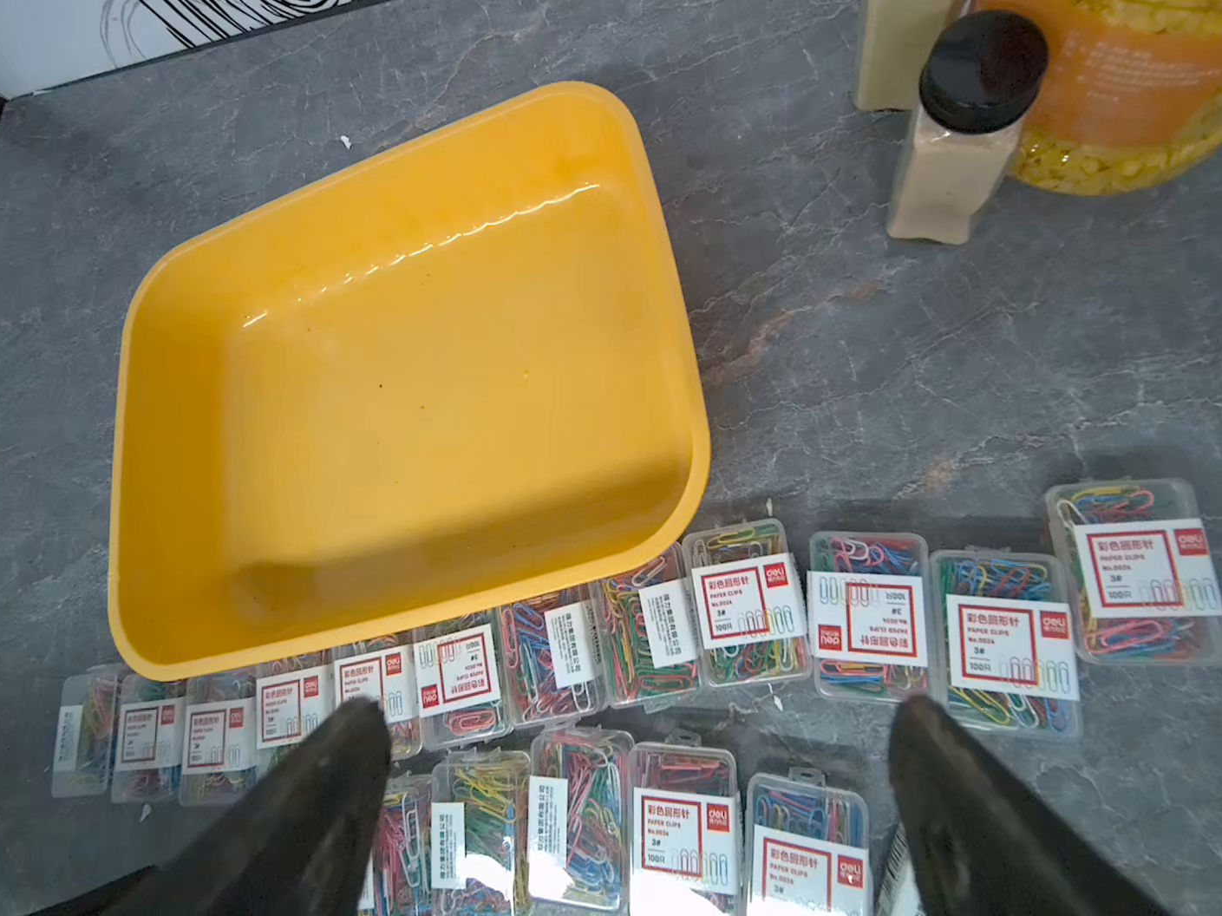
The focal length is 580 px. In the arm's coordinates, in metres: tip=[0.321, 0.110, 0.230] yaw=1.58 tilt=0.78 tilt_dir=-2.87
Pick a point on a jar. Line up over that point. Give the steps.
Jar: pixel (1192, 29)
Where the gripper would land: (742, 630)
Error right in the picture ≈ 0.172 m
Error up in the picture ≈ 0.193 m
Picture right, in the arm's axes = (cos(yaw), sin(yaw)) = (cos(1.58), sin(1.58)) = (-0.009, 1.000)
Picture up, in the arm's axes = (-sin(yaw), cos(yaw)) = (-1.000, -0.009)
Move = error right · picture right + error up · picture up = 0.172 · (-0.009, 1.000) + 0.193 · (-1.000, -0.009) = (-0.195, 0.170) m
Goal = tip + move = (0.321, 0.110) + (-0.195, 0.170) = (0.126, 0.280) m
Length of the move = √((-0.195)² + 0.170²) = 0.259 m
Lined up to begin with (within 0.02 m)? 0.259 ≥ 0.02, so no
